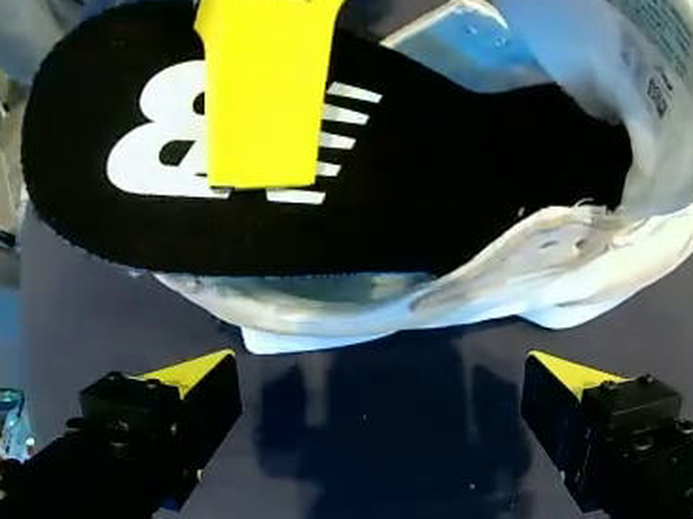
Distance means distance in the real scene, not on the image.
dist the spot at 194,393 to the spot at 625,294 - 17.5 centimeters
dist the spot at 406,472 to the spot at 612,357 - 12.4 centimeters
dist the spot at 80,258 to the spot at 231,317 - 18.4 centimeters
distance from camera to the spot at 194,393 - 8.5 centimeters
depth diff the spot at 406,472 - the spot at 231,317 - 6.3 centimeters
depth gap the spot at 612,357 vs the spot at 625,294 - 2.5 centimeters
